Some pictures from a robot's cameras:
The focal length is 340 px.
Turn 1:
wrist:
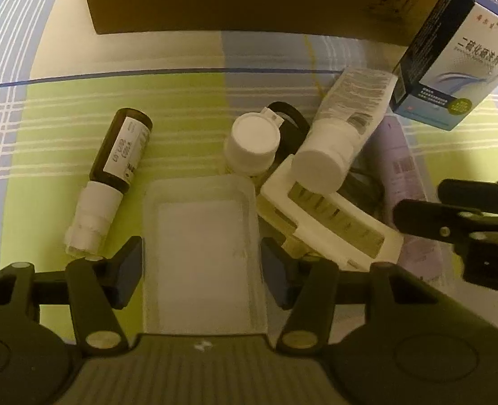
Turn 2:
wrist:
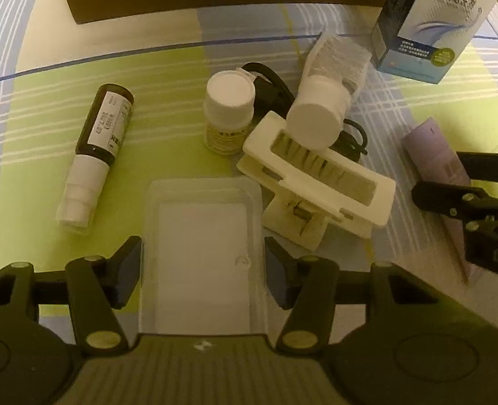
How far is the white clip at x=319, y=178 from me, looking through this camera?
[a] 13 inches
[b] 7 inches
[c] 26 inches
b
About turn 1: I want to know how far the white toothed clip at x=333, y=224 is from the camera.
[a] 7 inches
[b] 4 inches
a
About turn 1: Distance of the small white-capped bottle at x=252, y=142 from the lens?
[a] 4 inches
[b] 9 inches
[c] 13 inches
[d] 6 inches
d
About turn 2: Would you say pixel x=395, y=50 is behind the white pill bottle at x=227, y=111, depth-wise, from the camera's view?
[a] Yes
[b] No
a
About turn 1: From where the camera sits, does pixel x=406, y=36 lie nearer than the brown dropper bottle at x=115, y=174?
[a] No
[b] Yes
a
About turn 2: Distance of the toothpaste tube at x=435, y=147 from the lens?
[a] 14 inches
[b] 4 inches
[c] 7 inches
c
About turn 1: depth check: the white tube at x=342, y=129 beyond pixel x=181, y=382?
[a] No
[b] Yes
b
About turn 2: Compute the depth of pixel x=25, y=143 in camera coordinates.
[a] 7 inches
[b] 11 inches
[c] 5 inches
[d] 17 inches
a
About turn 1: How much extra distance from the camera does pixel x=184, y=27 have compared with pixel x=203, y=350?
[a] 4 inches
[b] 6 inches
b
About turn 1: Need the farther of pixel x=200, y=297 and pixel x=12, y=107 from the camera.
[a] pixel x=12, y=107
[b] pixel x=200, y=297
a
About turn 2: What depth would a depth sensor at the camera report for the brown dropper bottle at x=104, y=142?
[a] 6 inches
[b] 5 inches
a
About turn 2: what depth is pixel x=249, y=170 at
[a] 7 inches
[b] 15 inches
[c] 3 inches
a
